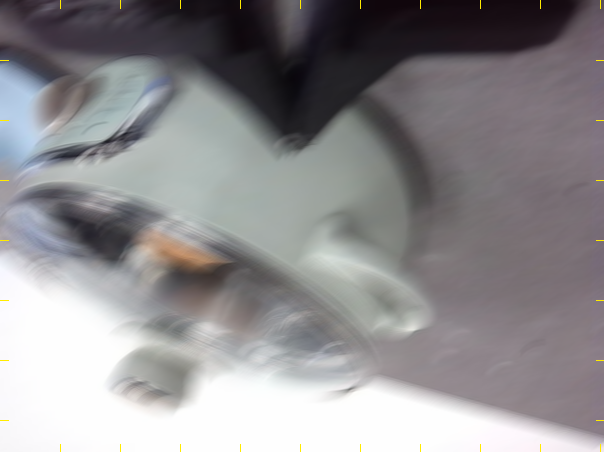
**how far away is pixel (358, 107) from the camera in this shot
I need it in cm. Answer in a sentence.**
Pixel (358, 107) sits about 24.8 cm away.

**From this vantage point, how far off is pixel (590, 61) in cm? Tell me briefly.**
Estimated at 19.7 cm.

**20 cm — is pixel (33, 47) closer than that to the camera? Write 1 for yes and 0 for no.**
0

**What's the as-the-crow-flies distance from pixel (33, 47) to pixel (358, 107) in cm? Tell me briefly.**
About 26.8 cm apart.

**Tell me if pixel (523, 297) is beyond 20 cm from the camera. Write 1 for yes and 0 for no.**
1

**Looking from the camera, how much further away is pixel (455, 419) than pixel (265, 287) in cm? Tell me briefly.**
49.5 cm more distance.

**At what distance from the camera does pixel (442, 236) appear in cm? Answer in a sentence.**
It's roughly 34.2 cm from the lens.

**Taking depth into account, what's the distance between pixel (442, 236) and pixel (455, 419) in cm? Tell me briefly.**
Roughly 46.9 cm.

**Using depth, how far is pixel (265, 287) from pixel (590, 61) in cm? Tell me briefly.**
Roughly 18.1 cm.

